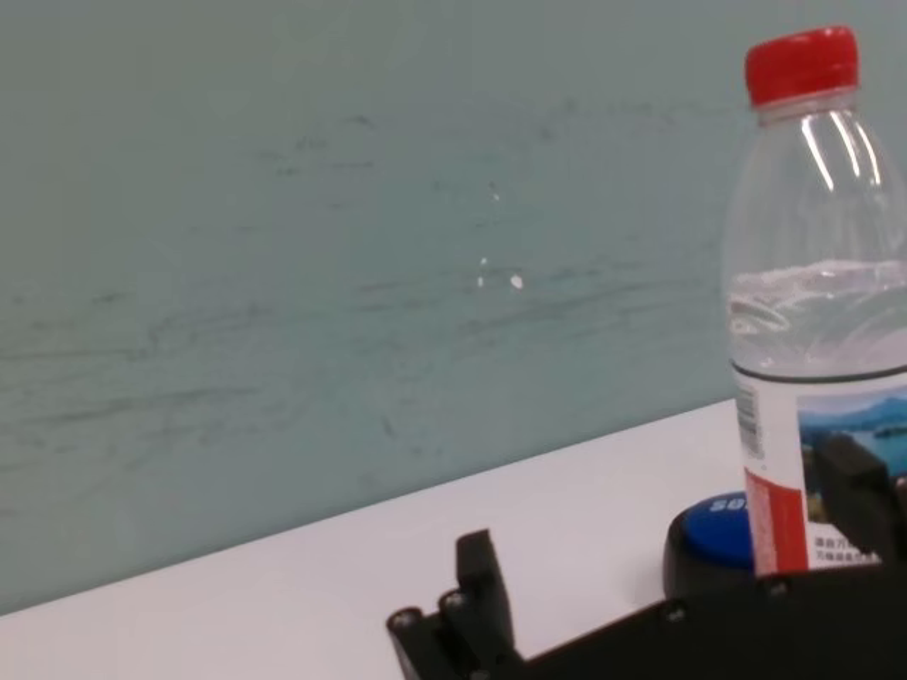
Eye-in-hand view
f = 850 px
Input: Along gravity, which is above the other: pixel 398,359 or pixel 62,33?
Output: Pixel 62,33.
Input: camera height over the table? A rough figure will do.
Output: 8 inches.
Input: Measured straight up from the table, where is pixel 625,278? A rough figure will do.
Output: 4 inches.
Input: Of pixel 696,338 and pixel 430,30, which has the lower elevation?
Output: Pixel 696,338.
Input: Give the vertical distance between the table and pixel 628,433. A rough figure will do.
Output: 0 inches.
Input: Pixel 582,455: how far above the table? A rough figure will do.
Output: 0 inches.
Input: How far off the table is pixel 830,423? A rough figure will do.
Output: 5 inches.
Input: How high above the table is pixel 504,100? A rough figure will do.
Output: 9 inches.
